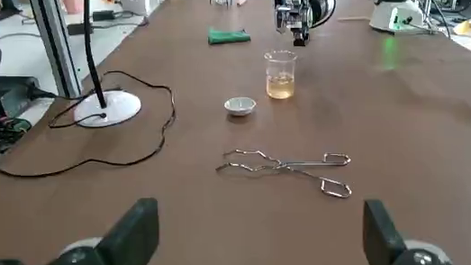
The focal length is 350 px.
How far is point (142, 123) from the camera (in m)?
0.734
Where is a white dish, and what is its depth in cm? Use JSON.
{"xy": [239, 107], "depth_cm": 76.2}
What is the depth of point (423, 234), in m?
0.483
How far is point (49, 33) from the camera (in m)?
0.765
